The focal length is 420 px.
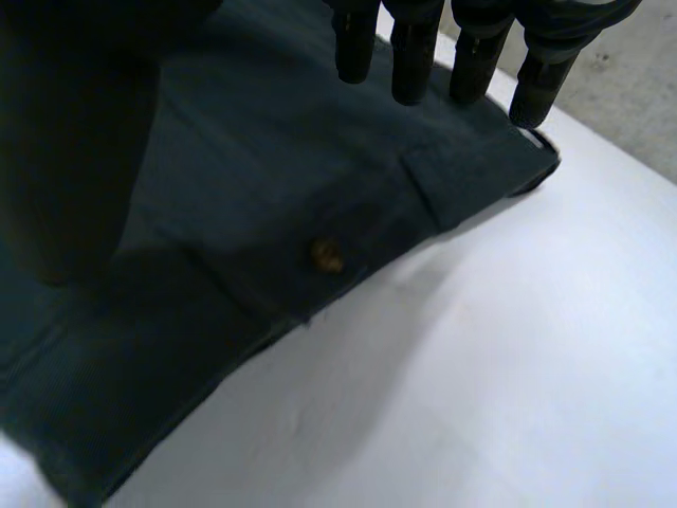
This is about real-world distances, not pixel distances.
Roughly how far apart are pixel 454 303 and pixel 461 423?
0.225 feet

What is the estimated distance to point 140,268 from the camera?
158 millimetres

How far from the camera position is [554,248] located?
0.993 feet

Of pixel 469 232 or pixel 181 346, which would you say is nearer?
pixel 181 346

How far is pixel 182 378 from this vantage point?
144mm

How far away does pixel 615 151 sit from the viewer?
1.729 feet

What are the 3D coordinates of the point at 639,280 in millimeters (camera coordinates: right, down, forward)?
(232, 23, 314)

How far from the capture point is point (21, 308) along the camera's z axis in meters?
0.149

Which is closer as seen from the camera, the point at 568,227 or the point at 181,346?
the point at 181,346

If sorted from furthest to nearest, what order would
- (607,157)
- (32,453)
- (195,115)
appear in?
(607,157)
(195,115)
(32,453)

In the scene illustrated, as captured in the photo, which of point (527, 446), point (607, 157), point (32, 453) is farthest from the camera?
point (607, 157)

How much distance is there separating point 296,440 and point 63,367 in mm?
82

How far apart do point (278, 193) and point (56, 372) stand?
0.448 feet

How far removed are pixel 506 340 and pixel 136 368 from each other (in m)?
0.178

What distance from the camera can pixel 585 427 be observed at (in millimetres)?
200

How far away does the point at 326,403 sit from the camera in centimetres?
16.3

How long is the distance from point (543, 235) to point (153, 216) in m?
0.268

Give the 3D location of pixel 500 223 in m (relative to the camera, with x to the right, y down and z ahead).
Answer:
(0.119, -0.019, 0.299)

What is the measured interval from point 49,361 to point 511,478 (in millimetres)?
178

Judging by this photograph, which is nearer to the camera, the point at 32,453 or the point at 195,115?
the point at 32,453

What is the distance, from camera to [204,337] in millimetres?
153

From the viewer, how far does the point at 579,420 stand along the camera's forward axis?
0.201 meters

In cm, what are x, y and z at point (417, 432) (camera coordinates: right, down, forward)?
(3.3, 7.3, 16.8)
